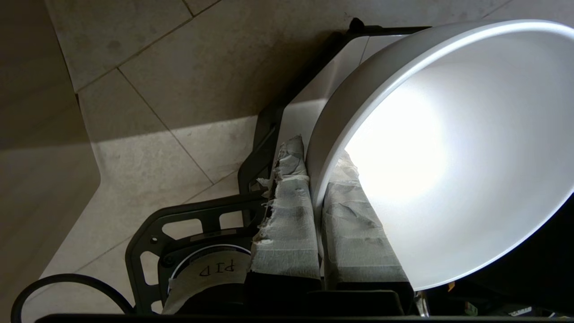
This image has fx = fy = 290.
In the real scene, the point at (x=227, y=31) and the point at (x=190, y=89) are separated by one hundred forty-seven millimetres, point to point.
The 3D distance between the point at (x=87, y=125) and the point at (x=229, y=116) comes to three hundred one millimetres.
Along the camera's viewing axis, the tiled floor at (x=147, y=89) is six hundred fourteen millimetres out.
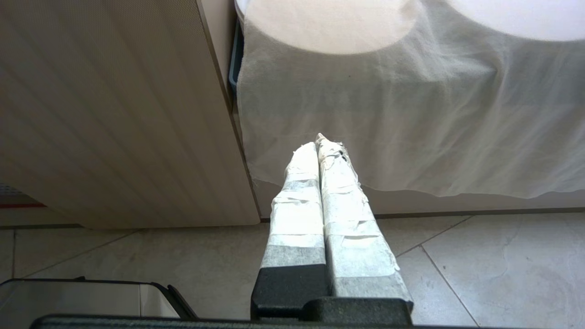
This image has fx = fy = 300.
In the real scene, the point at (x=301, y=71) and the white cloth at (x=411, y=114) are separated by one hundred fifty-seven millimetres, point to point.
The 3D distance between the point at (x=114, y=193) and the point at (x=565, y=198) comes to nine hundred thirty-three millimetres.
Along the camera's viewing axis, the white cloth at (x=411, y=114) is three hundred eighty-two millimetres out.
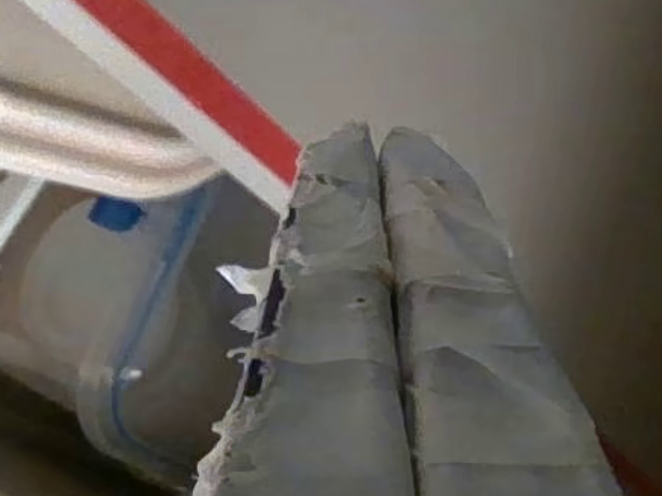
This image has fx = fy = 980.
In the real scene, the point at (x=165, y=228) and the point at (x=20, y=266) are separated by ninety-seven millimetres, point to point.
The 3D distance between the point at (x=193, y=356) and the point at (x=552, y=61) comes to two hundred fifty-two millimetres.
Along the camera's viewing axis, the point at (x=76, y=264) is four hundred ninety-four millimetres out.
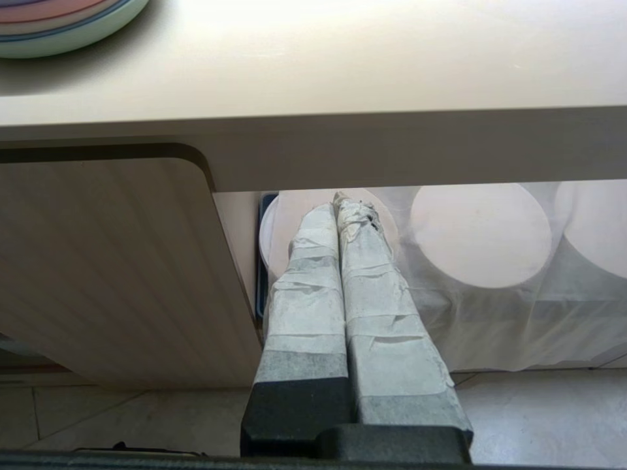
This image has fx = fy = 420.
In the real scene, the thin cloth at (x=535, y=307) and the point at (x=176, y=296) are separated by five hundred eighty-three millimetres, point to point.
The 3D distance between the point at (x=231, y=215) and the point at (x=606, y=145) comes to three hundred sixty-one millimetres.
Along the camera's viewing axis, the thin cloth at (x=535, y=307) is seven hundred thirteen millimetres out.
